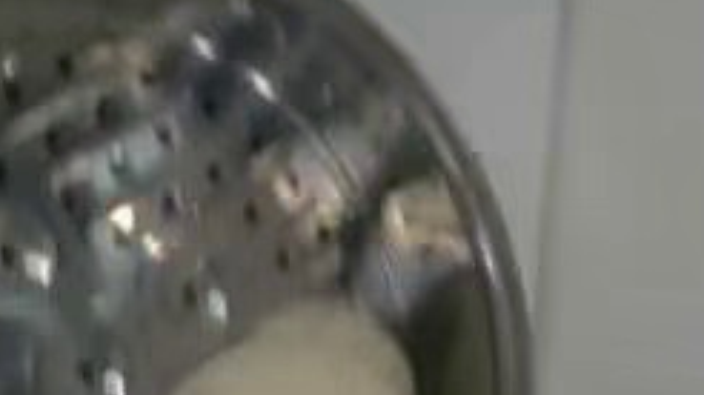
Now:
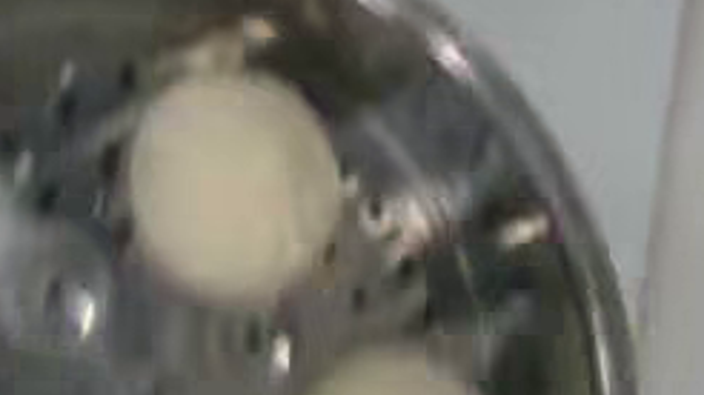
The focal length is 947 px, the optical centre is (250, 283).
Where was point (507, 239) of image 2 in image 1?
[414, 205]
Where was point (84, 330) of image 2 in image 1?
[35, 290]
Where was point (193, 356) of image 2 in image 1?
[134, 310]
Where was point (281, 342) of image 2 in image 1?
[214, 295]
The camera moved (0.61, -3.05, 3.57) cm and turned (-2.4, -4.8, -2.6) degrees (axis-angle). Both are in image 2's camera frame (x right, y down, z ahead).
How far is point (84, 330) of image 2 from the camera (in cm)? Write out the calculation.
In image 1: (35, 290)
Lens distortion: small
Corrected for the turn = (35, 290) rotated by (2.4, 4.8, 2.6) degrees = (118, 243)
Parallax in y = 243 - 330 = -87 px
Pixels from centre = 243 - 283 = -40 px
Depth = (focal length · move down - pixels from centre · move ahead) / parallax = (947 · (-3.05) - (-40) · 3.57) / (-87) = (-2888.35 - (-142.8)) / (-87) = -2745.55 / (-87) = 31.6 cm
